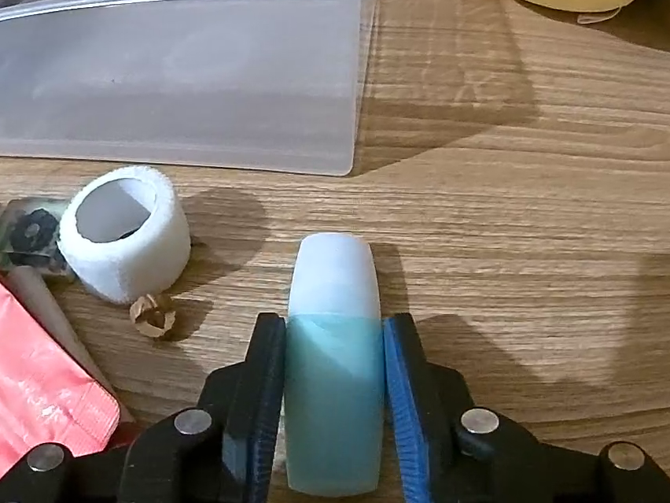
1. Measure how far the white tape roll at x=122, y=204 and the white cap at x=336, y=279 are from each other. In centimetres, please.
7.4
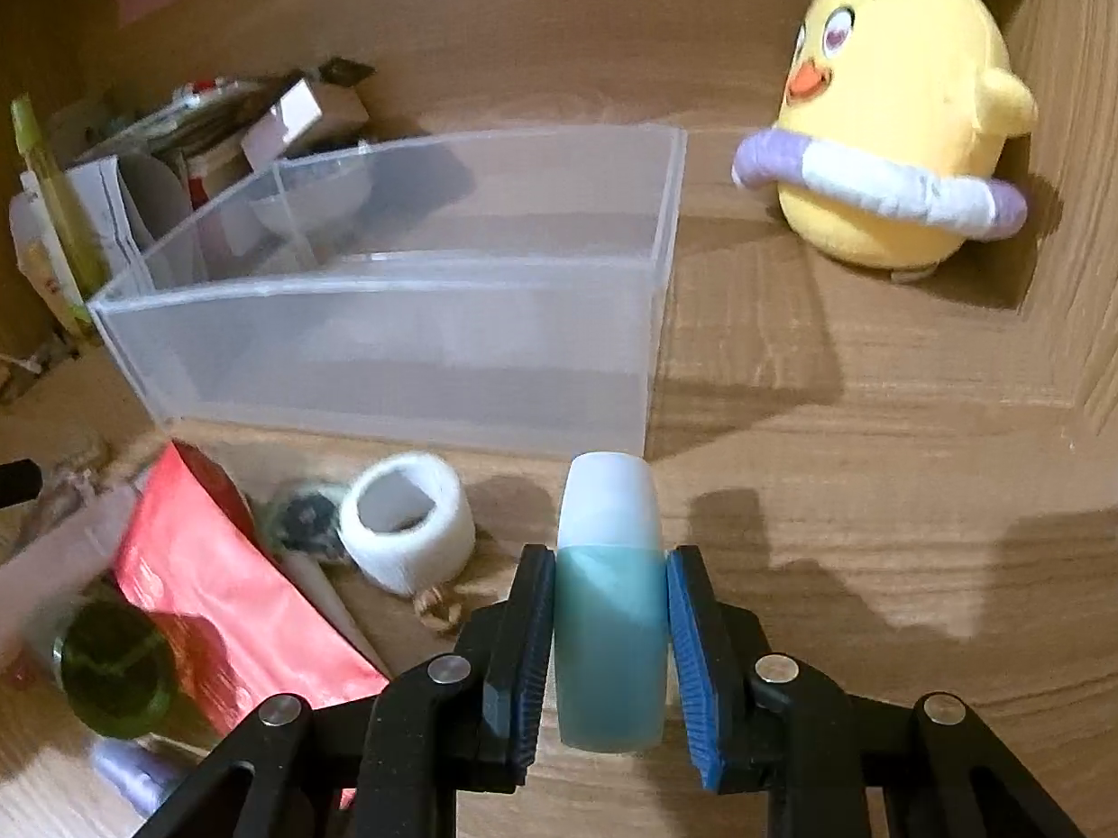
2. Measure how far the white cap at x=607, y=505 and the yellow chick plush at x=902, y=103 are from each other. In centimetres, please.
21.9
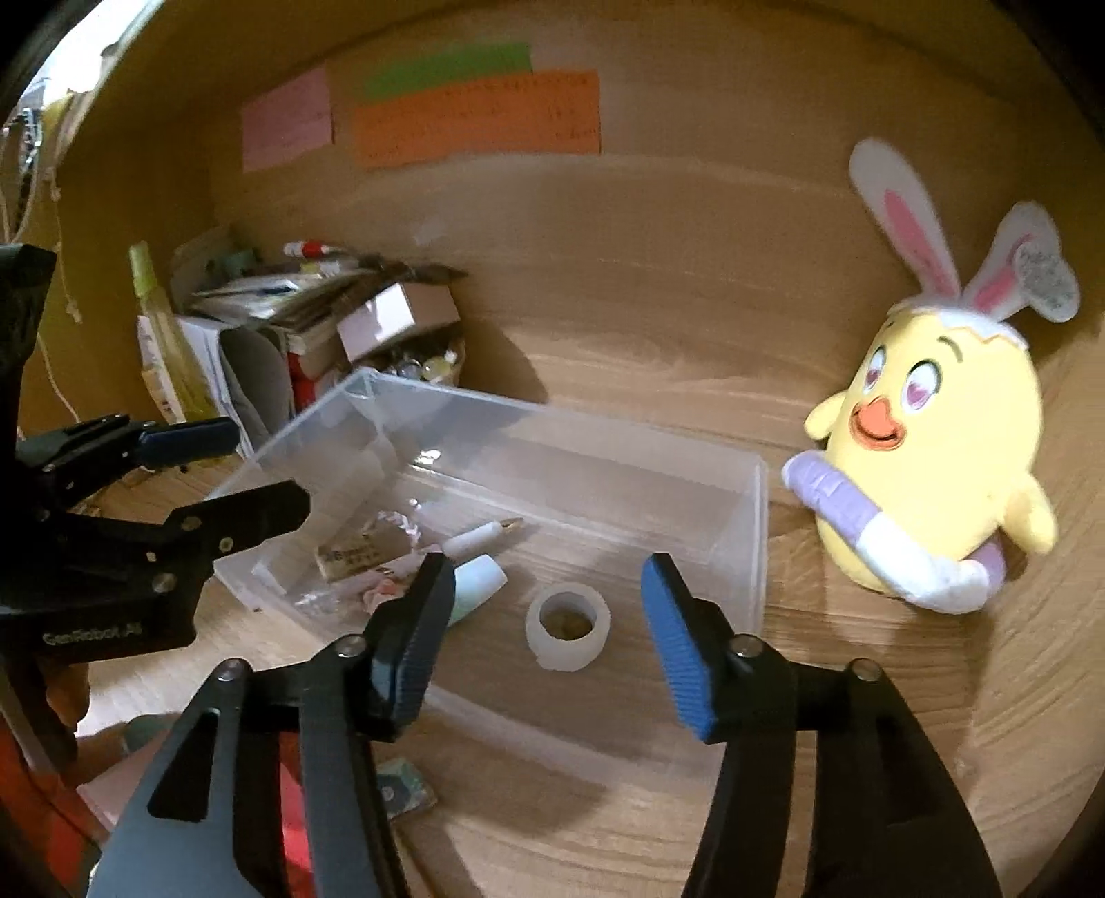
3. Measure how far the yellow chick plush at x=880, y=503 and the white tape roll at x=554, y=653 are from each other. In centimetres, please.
17.5
